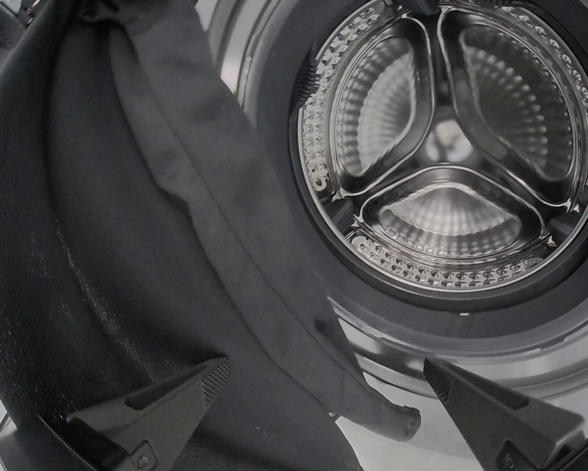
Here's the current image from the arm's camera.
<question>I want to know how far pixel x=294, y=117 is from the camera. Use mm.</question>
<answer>216 mm</answer>
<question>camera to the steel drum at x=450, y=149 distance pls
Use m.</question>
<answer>0.28 m</answer>
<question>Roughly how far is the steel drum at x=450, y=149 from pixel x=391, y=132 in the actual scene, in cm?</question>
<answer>11 cm</answer>
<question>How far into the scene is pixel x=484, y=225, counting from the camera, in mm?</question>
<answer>294 mm</answer>
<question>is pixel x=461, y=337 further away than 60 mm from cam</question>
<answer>Yes</answer>
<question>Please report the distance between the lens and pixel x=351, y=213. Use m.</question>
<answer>0.45 m</answer>
